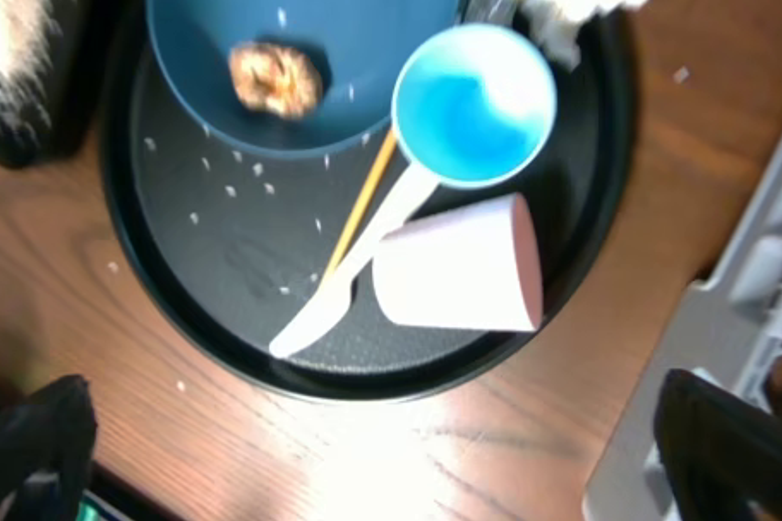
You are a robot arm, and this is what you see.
Query: the cup at (x=457, y=278) or the white spoon closer to fingers
Result: the cup
